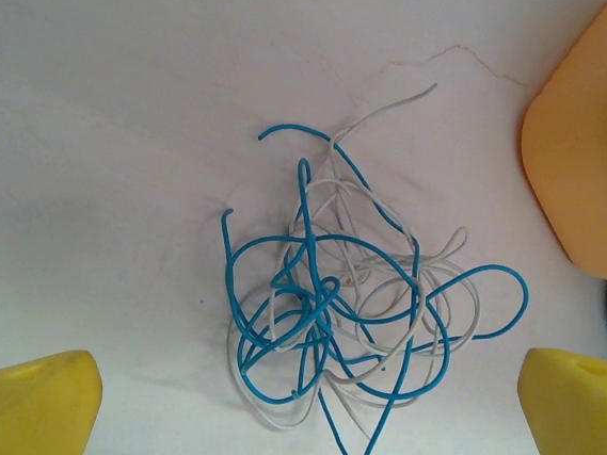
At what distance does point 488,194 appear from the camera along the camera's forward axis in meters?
0.248

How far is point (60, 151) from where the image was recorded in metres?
0.137

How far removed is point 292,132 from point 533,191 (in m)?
0.179

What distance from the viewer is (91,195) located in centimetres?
14.2

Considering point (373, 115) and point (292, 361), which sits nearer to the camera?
point (292, 361)

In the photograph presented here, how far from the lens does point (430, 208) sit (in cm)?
22.4

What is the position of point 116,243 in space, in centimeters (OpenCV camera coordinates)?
(-6.5, 0.6, 14.6)

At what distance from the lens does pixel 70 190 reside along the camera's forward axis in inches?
5.47

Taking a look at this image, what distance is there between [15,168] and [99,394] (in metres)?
0.080

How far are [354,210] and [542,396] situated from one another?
123mm

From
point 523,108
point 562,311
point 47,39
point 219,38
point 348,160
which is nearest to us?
point 47,39

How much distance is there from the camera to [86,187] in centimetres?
14.1

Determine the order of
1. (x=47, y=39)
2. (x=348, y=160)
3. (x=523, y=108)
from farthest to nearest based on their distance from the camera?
(x=523, y=108) → (x=348, y=160) → (x=47, y=39)

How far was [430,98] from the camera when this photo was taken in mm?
224

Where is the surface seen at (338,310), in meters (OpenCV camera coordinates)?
(0.016, 0.037, 0.186)

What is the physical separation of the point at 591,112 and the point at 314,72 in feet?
0.489

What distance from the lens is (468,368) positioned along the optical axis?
9.41 inches

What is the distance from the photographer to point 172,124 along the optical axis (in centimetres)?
15.5

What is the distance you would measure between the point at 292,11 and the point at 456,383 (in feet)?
0.686

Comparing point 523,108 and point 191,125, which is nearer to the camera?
point 191,125

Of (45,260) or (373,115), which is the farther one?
(373,115)

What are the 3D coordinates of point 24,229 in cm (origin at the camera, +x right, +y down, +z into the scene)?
(-8.9, 0.1, 13.2)

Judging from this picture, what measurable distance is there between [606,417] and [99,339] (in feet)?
0.463
